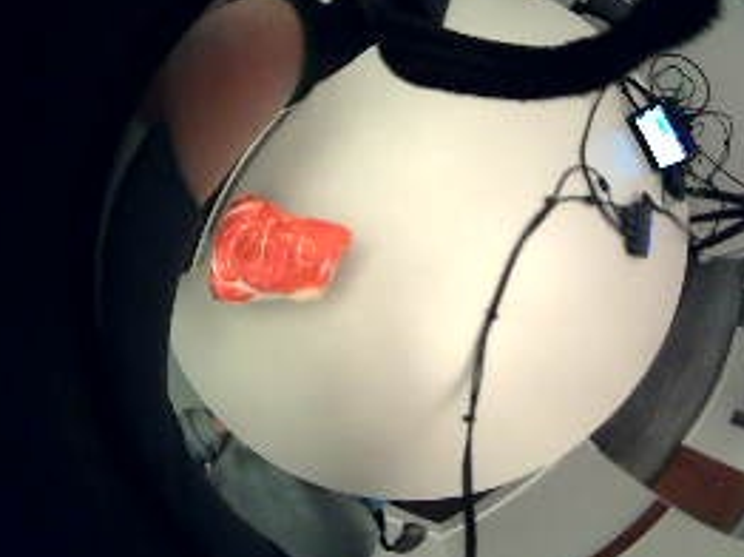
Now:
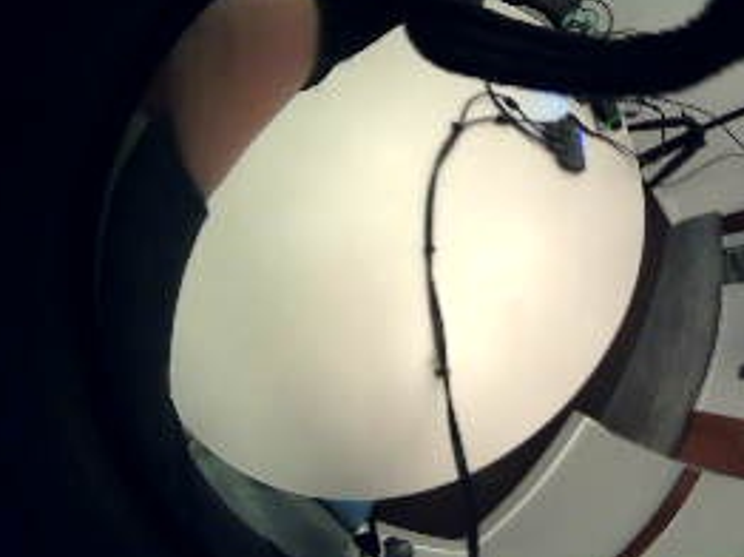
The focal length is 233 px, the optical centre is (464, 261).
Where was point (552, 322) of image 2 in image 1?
[586, 385]
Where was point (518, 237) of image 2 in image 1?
[580, 320]
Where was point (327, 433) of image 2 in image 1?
[397, 455]
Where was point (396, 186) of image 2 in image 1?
[491, 269]
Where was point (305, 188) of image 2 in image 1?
[399, 258]
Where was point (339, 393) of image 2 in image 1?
[416, 430]
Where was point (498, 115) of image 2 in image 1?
[588, 194]
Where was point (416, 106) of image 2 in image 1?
[513, 174]
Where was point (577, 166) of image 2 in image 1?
[642, 251]
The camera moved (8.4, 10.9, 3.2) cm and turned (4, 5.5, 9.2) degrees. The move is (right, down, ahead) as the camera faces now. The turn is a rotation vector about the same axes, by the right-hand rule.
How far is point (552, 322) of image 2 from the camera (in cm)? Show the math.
Match in image 1: (586, 385)
Lens distortion: too large to triangulate
Estimated depth ≈ 27.2 cm
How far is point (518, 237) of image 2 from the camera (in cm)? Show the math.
Match in image 1: (580, 320)
Lens distortion: too large to triangulate
Estimated depth ≈ 27.5 cm
